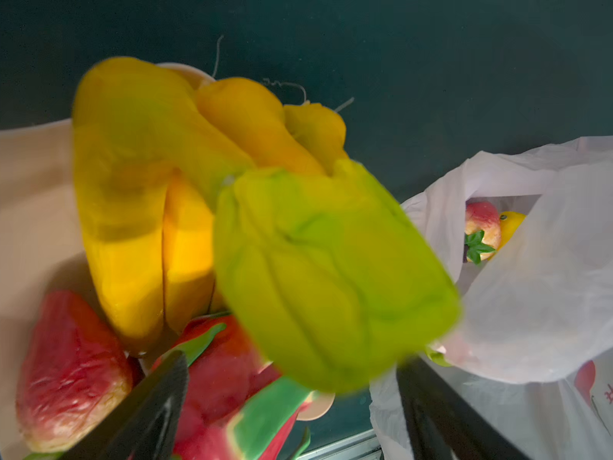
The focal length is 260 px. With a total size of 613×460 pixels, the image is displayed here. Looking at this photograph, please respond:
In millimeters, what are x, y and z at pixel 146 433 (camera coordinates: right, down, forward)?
(-45, 53, 70)

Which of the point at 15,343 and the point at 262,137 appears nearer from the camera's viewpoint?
the point at 262,137

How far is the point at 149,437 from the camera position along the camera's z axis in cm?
7.5

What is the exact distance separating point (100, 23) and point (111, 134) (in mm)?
127

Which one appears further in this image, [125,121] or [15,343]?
[15,343]

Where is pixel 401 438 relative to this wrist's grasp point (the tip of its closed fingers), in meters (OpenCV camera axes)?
(0.115, 0.178, 0.213)

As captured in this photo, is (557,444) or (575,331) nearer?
(575,331)

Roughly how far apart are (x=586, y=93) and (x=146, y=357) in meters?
0.57

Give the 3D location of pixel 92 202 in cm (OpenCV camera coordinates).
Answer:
(-8.6, -1.0, 9.8)

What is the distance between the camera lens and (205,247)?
0.15 meters

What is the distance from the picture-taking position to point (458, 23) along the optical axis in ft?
0.78

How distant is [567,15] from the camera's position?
11.65 inches

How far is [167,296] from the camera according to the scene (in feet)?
0.52

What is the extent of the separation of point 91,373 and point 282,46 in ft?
0.71

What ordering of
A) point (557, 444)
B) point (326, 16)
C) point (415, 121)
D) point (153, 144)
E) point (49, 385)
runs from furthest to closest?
point (557, 444)
point (415, 121)
point (326, 16)
point (49, 385)
point (153, 144)

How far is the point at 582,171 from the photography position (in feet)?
0.50

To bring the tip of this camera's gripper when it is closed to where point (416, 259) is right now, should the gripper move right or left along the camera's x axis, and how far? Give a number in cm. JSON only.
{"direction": "right", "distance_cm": 2.5}

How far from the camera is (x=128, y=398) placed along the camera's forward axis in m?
0.07

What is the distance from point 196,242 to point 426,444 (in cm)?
12.8

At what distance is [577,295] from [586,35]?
14.87 inches

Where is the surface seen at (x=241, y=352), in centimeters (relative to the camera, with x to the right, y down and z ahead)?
(-3.5, 6.1, 13.6)

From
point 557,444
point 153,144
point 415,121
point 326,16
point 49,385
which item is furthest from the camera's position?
point 557,444

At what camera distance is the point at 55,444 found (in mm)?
115

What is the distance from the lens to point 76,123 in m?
0.08

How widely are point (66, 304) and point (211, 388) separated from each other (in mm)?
89

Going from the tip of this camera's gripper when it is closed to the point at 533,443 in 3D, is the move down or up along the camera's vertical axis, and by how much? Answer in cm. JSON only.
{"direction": "down", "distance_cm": 17.2}

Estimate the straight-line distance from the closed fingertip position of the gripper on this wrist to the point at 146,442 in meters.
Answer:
0.05
